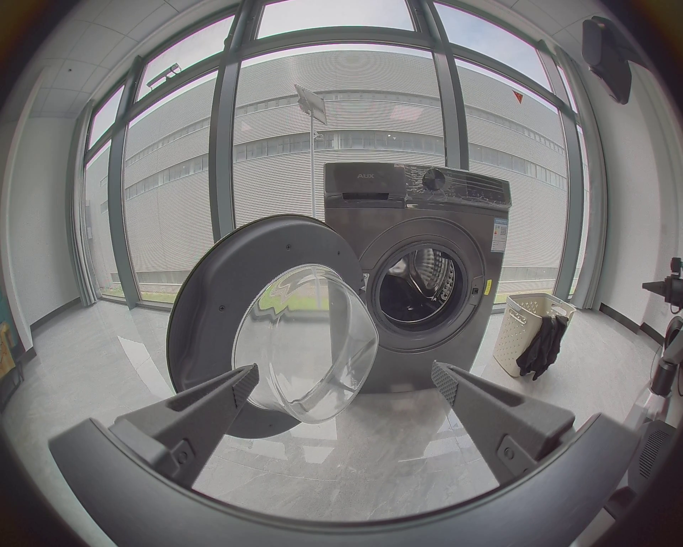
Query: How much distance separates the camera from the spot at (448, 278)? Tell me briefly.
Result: 58.5 centimeters from the camera.
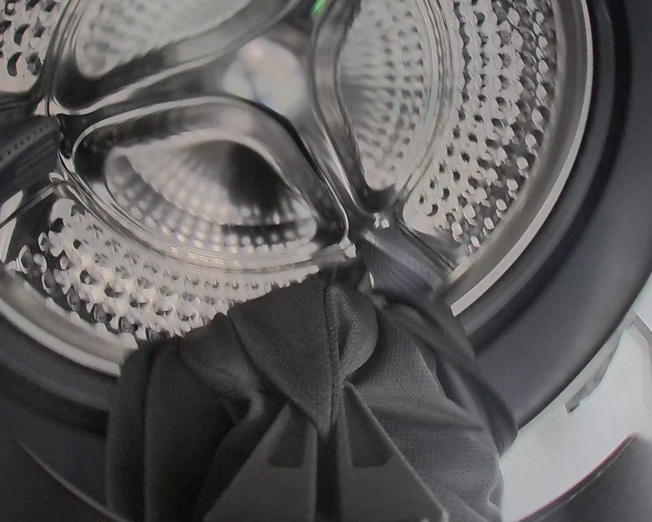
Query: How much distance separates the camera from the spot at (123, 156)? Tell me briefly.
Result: 18.4 centimeters from the camera.
